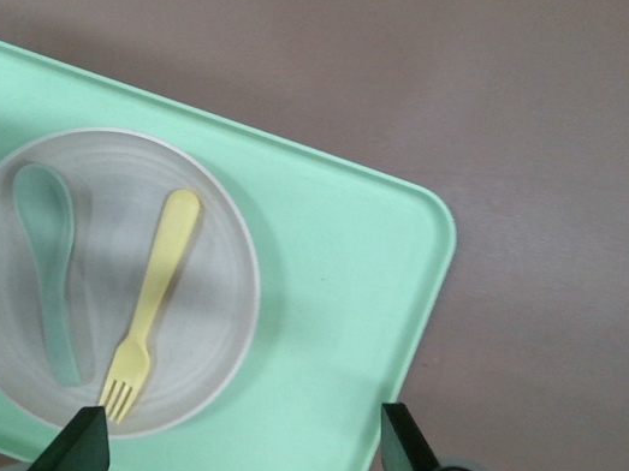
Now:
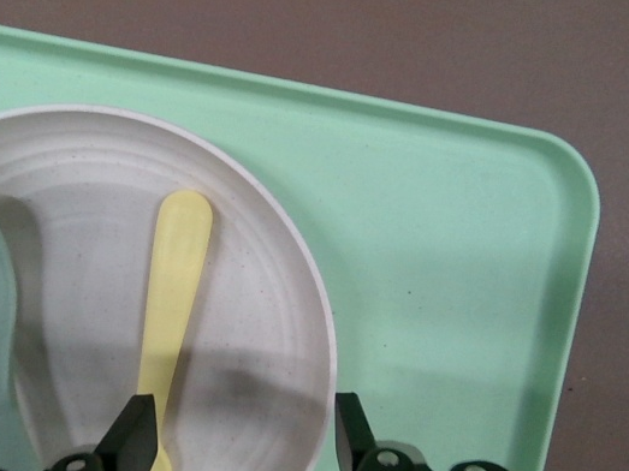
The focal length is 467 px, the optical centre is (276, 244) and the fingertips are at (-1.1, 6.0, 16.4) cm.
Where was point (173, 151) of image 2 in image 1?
[181, 165]
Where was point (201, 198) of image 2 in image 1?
[194, 196]
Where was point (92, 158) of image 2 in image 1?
[131, 160]
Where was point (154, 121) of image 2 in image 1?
[172, 147]
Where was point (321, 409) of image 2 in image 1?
[249, 325]
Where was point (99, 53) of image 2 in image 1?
[147, 97]
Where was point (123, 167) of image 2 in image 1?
[149, 169]
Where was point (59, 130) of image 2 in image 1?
[114, 141]
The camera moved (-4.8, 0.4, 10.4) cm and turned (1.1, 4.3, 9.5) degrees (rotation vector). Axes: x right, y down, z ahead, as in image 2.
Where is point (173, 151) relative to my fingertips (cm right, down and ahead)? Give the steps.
In image 1: (181, 165)
Lens distortion: small
With the camera's turn undone = (181, 165) rotated by (-1.1, -4.3, -9.5) degrees = (133, 193)
Disparity in y = 193 - 151 = 42 px
Pixels from centre = 193 - 244 = -51 px
Depth = (focal length * move down - pixels from centre * move ahead) / disparity = (467 * 0.4 - (-51) * 10.4) / 42 = (186.8 - (-530.4)) / 42 = 717.2 / 42 = 17.1 cm
Right of the camera = (x - centre x) * depth / focal length = (173 - 276) * 17.1 / 467 = -3.8 cm
Down from the camera = (y - centre y) * depth / focal length = (151 - 244) * 17.1 / 467 = -3.4 cm
Offset = (right, down, depth) - fingertips = (-3.8, -3.4, 17.1) - (-1.1, 6.0, 16.4) = (-2.7, -9.4, 0.7) cm
Would closing now pinch that exact spot? no
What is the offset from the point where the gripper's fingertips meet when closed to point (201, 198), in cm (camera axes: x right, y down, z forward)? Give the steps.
In image 1: (194, 196)
Lens distortion: small
With the camera's turn undone = (194, 196) rotated by (-1.1, -4.3, -9.5) degrees = (151, 222)
Disparity in x = 151 - 201 = -50 px
Pixels from centre = 151 - 276 = -125 px
Depth = (focal length * move right - pixels from centre * move ahead) / disparity = (467 * (-4.8) - (-125) * 10.4) / (-50) = (-2241.6 - (-1300)) / (-50) = -941.6 / (-50) = 18.8 cm
Right of the camera = (x - centre x) * depth / focal length = (201 - 276) * 18.8 / 467 = -3.0 cm
Down from the camera = (y - centre y) * depth / focal length = (198 - 244) * 18.8 / 467 = -1.9 cm
Offset = (right, down, depth) - fingertips = (-3.0, -1.9, 18.8) - (-1.1, 6.0, 16.4) = (-1.9, -7.9, 2.4) cm
Would closing now pinch that exact spot? no
